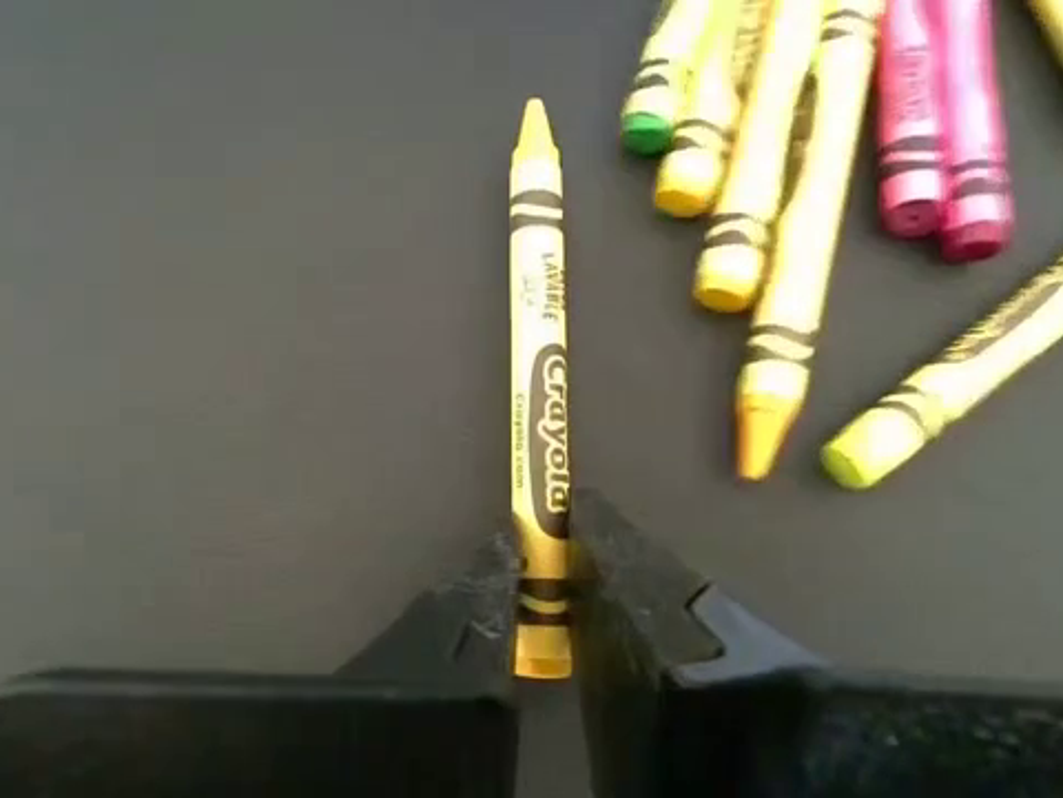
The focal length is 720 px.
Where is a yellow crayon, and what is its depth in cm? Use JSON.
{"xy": [539, 380], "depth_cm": 10.7}
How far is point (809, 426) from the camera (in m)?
0.111
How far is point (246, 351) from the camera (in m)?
0.117
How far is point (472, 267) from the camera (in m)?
0.119
